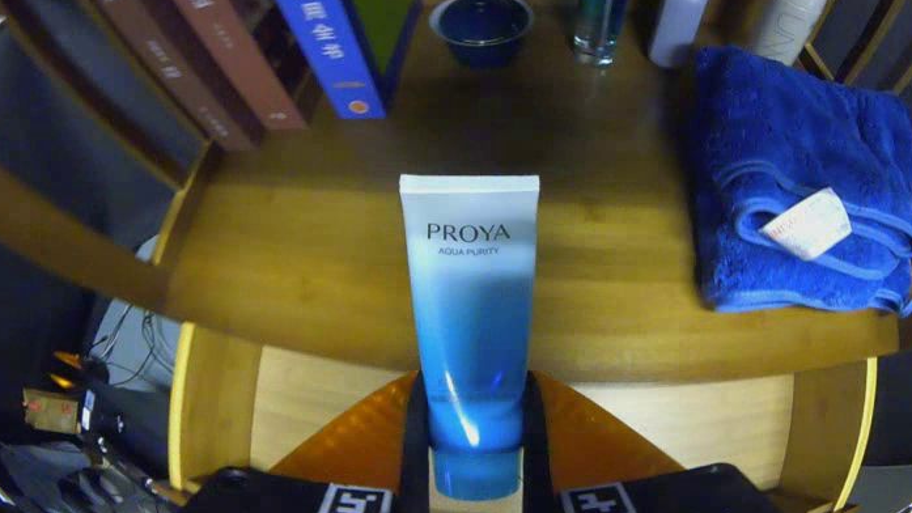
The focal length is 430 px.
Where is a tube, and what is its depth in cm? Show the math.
Position in the image: (470, 297)
Opposite edges: (416, 337), (528, 338)
Size in the image = √((528 − 416)² + (338 − 337)²) = 112 px
Real size ≈ 3.0 cm
Depth = focal length × real size ÷ size in the image = 430 × 3.0 ÷ 112 = 11.5 cm
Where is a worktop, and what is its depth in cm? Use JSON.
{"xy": [285, 245], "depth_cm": 26.7}
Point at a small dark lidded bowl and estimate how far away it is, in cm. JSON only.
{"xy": [480, 25], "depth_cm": 28.3}
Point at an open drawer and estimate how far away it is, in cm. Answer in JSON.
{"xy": [679, 433], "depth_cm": 26.2}
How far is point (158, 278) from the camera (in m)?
0.24
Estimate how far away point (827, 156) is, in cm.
18.5
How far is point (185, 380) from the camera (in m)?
0.23
